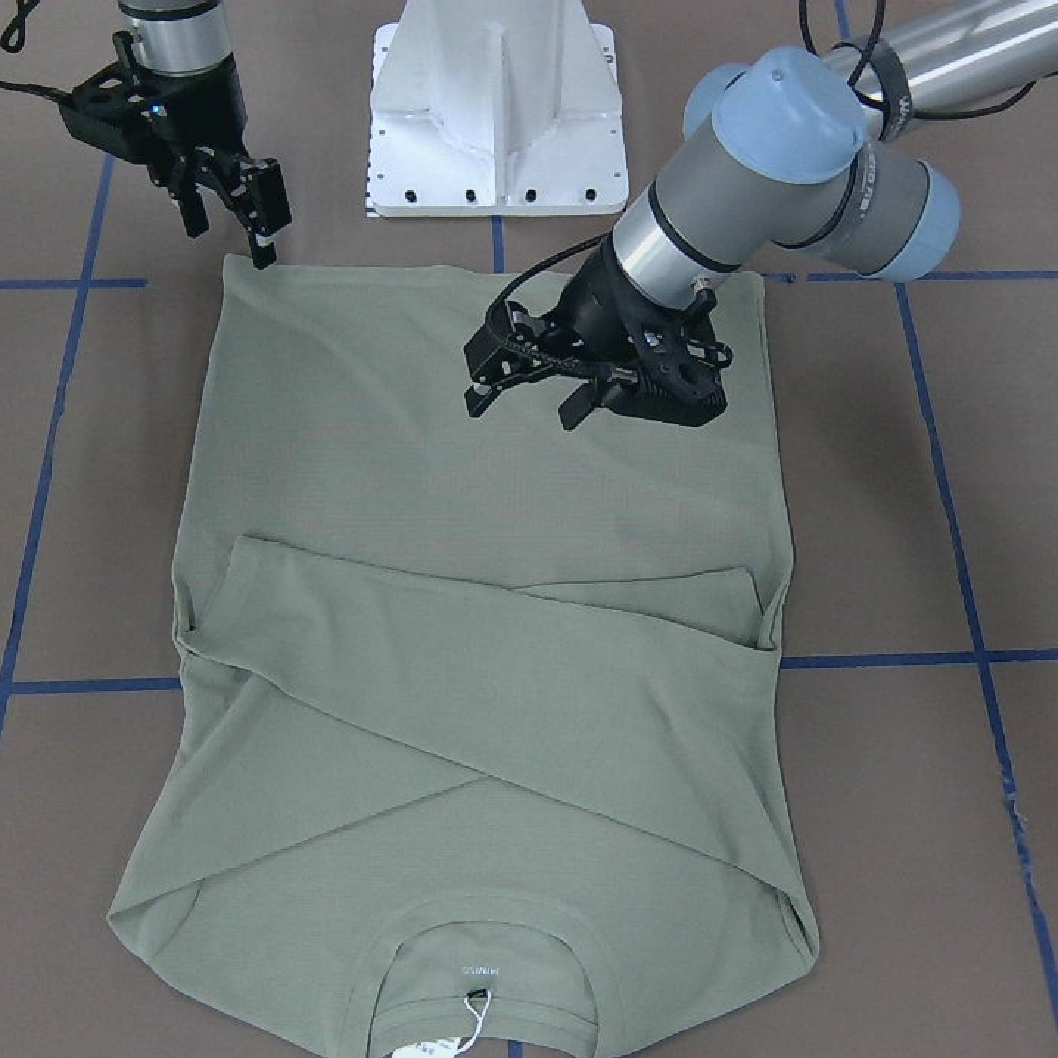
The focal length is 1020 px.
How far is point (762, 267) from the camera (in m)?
1.016
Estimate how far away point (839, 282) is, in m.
1.015
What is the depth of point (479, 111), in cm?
99.3
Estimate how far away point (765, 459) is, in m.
0.922
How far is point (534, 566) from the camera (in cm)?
87.4
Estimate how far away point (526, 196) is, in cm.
102.0
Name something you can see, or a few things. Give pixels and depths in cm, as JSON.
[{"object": "white shirt price tag", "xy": [433, 1048], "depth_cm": 71.5}]
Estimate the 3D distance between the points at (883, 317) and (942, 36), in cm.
31.9
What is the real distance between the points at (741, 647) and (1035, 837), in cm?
26.9
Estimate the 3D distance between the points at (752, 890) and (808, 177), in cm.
50.3
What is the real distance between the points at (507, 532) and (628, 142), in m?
0.465
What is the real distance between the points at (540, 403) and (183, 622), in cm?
36.2
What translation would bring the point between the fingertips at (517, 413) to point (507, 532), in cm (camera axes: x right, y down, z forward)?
-1.5, 9.1, 10.4
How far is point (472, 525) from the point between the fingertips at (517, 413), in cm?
14.1
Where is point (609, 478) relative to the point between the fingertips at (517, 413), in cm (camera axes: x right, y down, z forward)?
7.4, 4.2, 12.8
